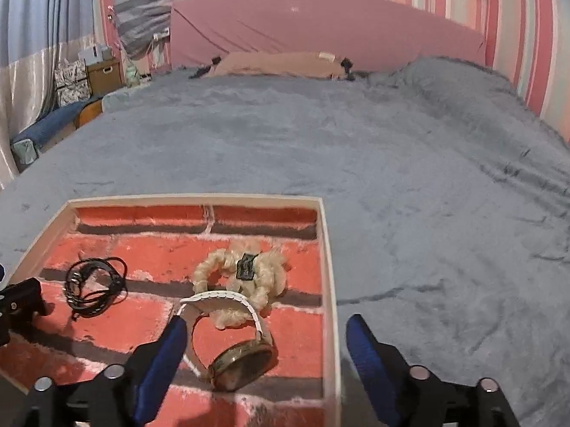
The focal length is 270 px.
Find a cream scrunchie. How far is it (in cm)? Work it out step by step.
Pixel: (240, 279)
Edge pixels: (203, 261), (285, 284)
Apparent span = √((285 − 203)² + (284 − 261)²) = 85 px
Physical span ≈ 7.1 cm
Depth = focal length × physical span ÷ apparent span = 270 × 7.1 ÷ 85 = 22.6 cm
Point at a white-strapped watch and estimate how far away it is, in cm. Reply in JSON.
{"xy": [240, 357], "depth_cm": 14.5}
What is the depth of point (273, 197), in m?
0.272
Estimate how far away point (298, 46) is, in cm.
117.1
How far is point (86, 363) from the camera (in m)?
0.173
